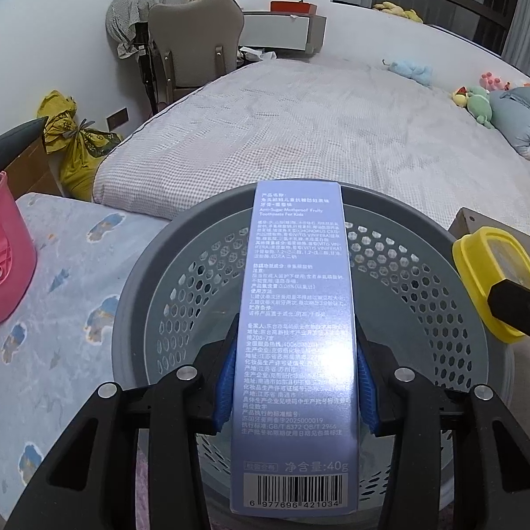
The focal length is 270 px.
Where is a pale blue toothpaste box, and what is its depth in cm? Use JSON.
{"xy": [294, 396], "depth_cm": 8.2}
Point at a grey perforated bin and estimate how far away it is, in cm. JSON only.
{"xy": [179, 301], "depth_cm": 19.4}
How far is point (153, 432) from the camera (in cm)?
5.0
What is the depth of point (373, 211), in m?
0.24
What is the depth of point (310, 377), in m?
0.09
